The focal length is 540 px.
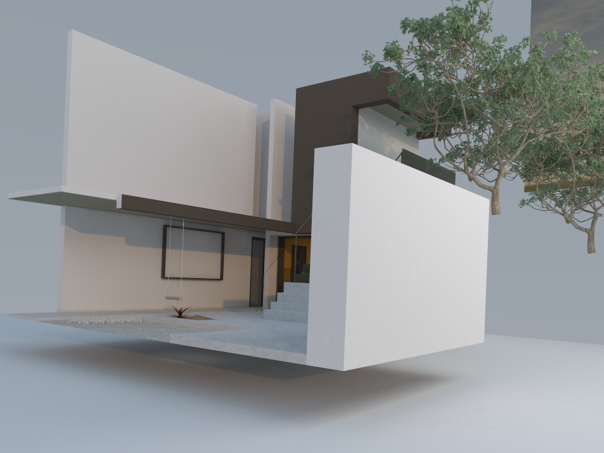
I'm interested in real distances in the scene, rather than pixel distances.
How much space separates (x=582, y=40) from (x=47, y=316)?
21375 millimetres

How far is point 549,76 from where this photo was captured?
990 cm

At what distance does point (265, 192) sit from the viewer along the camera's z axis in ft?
53.3

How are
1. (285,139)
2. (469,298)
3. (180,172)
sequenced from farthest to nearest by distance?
1. (285,139)
2. (180,172)
3. (469,298)

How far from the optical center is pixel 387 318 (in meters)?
6.20

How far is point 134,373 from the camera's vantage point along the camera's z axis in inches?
323

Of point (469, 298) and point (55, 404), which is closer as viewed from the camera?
point (55, 404)

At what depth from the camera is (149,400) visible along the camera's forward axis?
6488mm

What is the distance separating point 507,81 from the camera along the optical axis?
1000cm

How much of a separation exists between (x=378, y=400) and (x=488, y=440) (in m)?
1.90

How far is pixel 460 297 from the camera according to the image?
7.97 m

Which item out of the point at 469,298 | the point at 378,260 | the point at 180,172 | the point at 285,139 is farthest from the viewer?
the point at 285,139

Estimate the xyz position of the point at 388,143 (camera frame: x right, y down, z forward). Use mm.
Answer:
(2309, -2187, 14659)

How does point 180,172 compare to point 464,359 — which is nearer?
point 464,359

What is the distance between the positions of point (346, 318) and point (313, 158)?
28.6 feet

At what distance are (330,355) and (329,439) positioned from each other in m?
0.86

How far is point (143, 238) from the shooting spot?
12.6 meters

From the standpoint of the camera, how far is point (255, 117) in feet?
51.8

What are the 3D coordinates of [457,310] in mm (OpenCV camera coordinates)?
(2297, 1233, 7877)

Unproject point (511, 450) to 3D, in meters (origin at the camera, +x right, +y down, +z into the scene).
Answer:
(2.02, 2.15, 5.01)

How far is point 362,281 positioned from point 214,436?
220 centimetres

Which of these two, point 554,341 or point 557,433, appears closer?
point 557,433

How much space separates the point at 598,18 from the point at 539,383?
17.9 meters
